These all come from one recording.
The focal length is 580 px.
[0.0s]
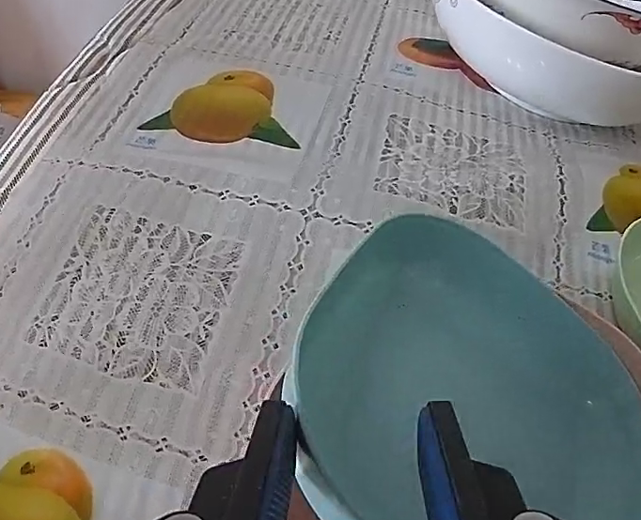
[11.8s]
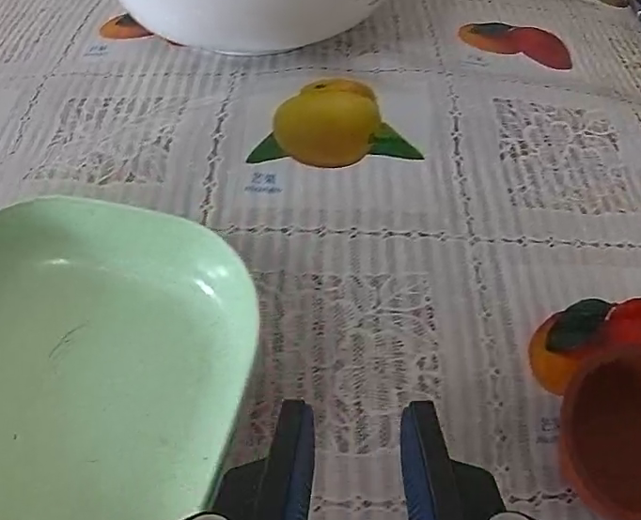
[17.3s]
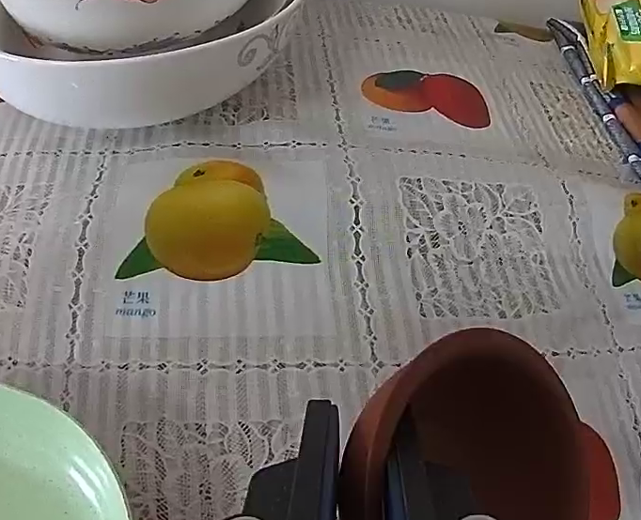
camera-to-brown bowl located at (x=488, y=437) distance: 12.4 cm.
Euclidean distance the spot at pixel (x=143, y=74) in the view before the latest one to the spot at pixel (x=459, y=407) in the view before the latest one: 26.2 cm.
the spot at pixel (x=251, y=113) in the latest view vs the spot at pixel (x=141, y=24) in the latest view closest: The spot at pixel (x=141, y=24) in the latest view.
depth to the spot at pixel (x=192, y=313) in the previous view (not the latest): 21.7 cm.
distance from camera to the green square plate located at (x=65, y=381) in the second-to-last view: 20.2 cm.
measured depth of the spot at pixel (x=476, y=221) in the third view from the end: 27.8 cm.
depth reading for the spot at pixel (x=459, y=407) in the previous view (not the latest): 21.4 cm.
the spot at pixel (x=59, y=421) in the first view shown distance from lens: 19.8 cm.
